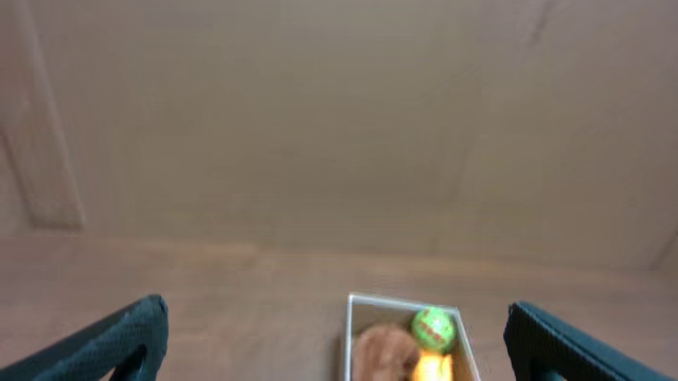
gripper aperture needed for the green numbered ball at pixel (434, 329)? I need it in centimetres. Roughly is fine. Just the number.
6
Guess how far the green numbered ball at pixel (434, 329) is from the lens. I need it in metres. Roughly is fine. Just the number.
0.53
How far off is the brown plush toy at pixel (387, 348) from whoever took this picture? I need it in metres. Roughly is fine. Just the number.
0.51
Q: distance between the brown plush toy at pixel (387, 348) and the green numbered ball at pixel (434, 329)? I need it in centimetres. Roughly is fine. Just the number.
8
